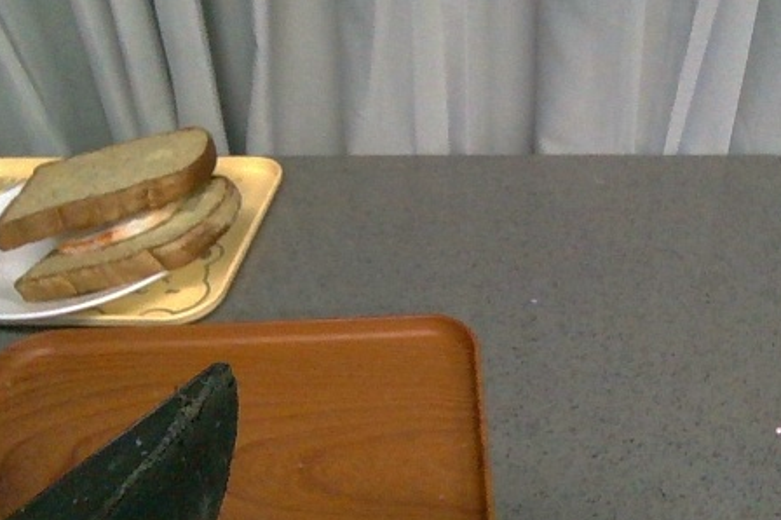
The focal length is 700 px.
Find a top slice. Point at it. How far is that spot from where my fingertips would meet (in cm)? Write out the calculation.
Where the fingertips would meet: at (522, 385), depth: about 10.0 cm
Top slice: at (105, 185), depth: about 46.7 cm
Ahead = object depth - fingertip depth = 46.7 - 10.0 = 36.7 cm
Right of the fingertips: about -25.3 cm
Down from the fingertips: about -5.2 cm
Total distance = sqrt(ahead^2 + right^2 + down^2) = sqrt(36.7^2 + (-25.3)^2 + (-5.2)^2) = 44.9 cm
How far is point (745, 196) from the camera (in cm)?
61.1
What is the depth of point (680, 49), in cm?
59.9
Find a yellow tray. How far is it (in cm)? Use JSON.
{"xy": [197, 287], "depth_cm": 51.2}
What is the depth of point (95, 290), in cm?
45.8
